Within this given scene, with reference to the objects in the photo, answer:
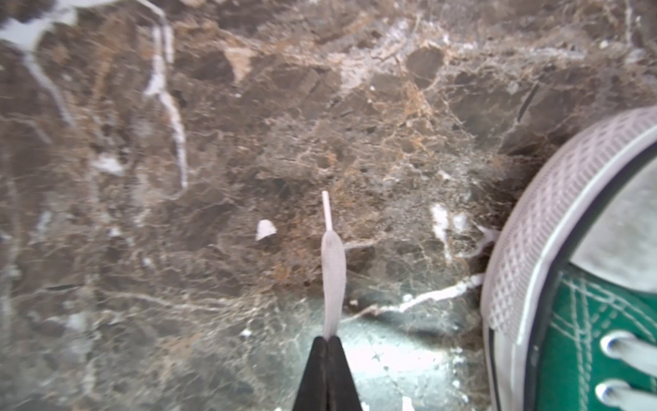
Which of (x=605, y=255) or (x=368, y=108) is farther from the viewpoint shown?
(x=368, y=108)

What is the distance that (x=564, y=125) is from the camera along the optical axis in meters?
0.114

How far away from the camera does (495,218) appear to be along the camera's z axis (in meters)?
0.118

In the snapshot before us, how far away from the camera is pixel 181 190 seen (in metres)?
0.120

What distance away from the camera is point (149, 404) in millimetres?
130

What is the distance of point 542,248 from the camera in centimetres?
9.1

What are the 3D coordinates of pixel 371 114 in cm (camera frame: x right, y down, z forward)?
(2.0, -4.0, 11.6)

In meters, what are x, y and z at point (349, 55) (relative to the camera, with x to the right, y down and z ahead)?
(0.009, -0.064, 0.114)

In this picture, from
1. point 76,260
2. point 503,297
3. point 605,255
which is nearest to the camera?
point 605,255

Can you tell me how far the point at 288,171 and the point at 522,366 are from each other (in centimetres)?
12.4

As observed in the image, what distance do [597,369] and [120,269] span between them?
0.202 meters

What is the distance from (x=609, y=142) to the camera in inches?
3.36

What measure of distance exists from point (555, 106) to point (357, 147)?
9.0 centimetres

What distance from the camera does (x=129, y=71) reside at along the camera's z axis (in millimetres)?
116

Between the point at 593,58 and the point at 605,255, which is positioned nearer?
the point at 605,255

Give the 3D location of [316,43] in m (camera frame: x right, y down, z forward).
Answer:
(-0.006, -0.069, 0.114)

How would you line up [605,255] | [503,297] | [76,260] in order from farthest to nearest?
[76,260] → [503,297] → [605,255]

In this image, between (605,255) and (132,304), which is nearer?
(605,255)

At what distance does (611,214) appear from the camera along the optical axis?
81mm

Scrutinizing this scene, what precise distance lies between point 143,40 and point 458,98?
0.149m

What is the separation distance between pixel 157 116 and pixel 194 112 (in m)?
0.019

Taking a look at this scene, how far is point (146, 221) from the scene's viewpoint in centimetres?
12.2

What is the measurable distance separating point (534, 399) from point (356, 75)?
0.143 m
